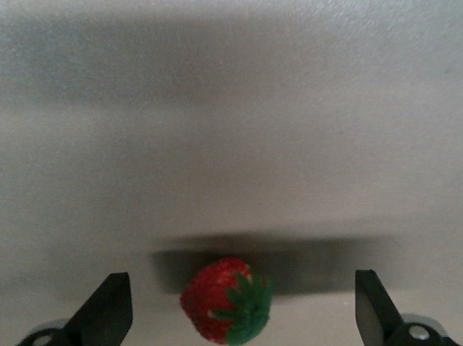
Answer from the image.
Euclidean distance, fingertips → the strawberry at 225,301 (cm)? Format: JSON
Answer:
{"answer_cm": 2.4}
